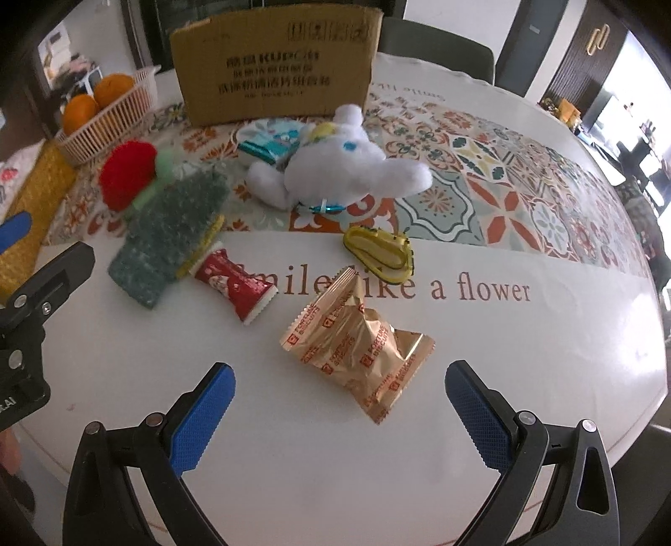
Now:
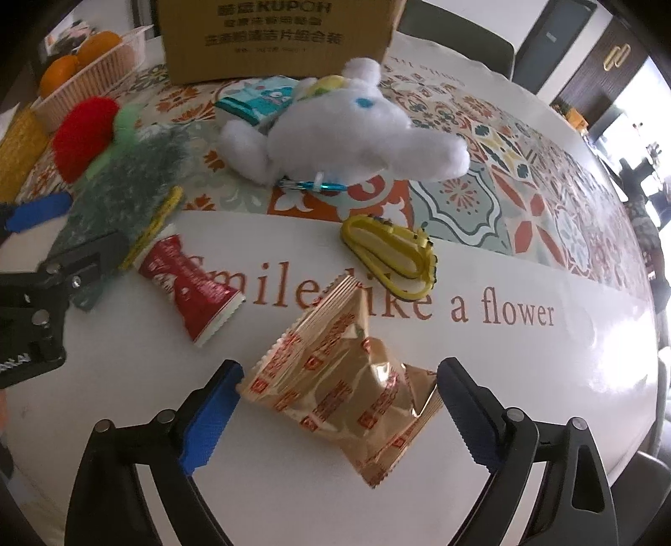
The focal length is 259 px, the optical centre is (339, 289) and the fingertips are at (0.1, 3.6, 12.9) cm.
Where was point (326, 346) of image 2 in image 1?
[336, 311]
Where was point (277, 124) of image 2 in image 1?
[289, 164]
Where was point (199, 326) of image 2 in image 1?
[246, 310]
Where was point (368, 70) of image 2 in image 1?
[353, 114]
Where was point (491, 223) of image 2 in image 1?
[465, 222]
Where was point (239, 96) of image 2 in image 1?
[256, 140]
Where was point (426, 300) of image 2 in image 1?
[410, 284]
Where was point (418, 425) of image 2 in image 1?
[409, 372]
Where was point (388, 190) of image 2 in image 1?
[377, 206]
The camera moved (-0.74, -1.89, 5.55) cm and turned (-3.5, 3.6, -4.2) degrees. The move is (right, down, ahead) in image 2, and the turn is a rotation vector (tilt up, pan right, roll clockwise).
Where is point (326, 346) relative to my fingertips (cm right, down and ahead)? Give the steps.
Same point in image 1: (336, 311)
Lens distortion: small
Corrected for the turn = (336, 311) rotated by (3.5, -3.6, 4.2) degrees = (319, 294)
Shift in y = 294 - 346 = -52 px
Pixels from centre = 294 - 289 = 5 px
Depth = (focal length × move down - pixels from centre × move ahead) / shift = (259 × (-1.89) - 5 × 5.55) / (-52) = (-489.51 - 27.75) / (-52) = -517.26 / (-52) = 9.9 cm
Right of the camera = (x - centre x) × depth / focal length = (326 - 339) × 9.9 / 259 = -0.5 cm
Down from the camera = (y - centre y) × depth / focal length = (346 - 289) × 9.9 / 259 = 2.2 cm
From the fingertips = (right, down, depth) - fingertips = (-0.5, 2.2, 9.9) - (0.1, 3.6, 12.9) = (-0.6, -1.4, -3.0) cm
Is that point where the fingertips would close? no
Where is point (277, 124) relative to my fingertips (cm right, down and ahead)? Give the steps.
Same point in image 1: (289, 164)
Lens distortion: too large to triangulate
Estimated depth ≈ 12.3 cm
Right of the camera ≈ -3.5 cm
Down from the camera ≈ -9.4 cm
From the fingertips = (right, down, depth) - fingertips = (-3.5, -9.4, 12.3) - (0.1, 3.6, 12.9) = (-3.6, -13.0, -0.6) cm
Is that point where the fingertips would close? no
